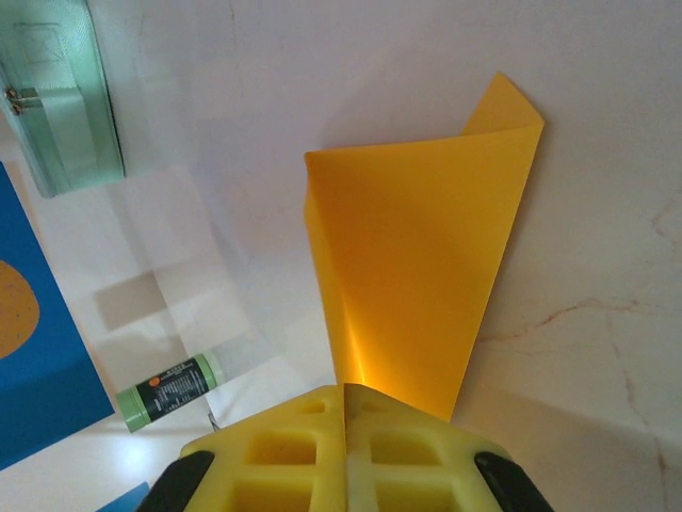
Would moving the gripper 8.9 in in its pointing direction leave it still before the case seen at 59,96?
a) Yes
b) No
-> a)
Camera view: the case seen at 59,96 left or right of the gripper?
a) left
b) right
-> a)
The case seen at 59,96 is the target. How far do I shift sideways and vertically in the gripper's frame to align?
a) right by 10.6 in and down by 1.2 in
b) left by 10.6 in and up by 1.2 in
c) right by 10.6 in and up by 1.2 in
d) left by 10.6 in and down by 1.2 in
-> b)
